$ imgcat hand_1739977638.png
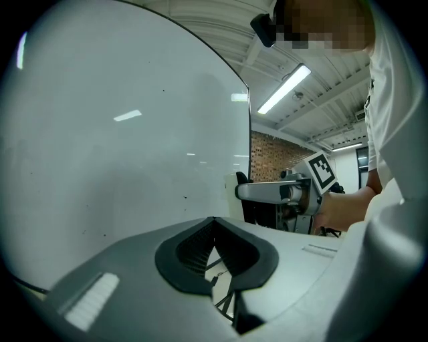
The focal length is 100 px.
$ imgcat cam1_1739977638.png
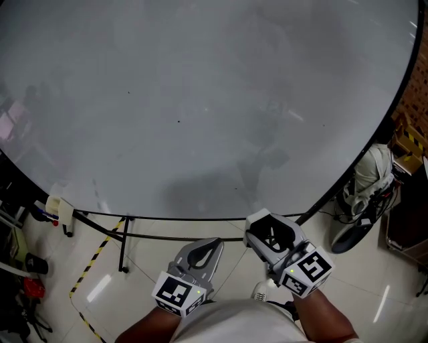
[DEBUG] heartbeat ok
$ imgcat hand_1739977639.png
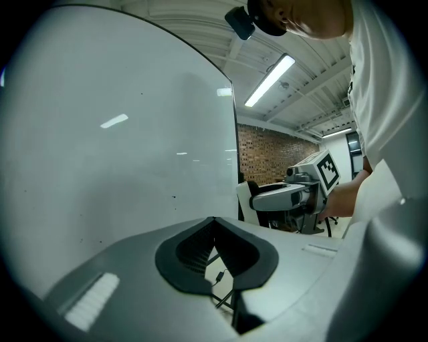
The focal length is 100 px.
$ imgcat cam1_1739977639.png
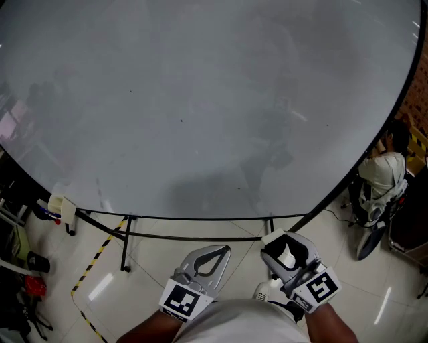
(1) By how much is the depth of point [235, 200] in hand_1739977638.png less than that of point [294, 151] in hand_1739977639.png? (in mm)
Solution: 2640 mm
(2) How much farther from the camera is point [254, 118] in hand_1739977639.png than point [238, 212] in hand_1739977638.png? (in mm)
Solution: 2357 mm
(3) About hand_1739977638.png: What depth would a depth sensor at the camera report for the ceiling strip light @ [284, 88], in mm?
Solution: 1059 mm
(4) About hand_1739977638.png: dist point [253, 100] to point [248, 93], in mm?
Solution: 1731 mm
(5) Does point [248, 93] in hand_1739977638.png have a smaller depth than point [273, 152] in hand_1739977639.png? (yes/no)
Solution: Yes
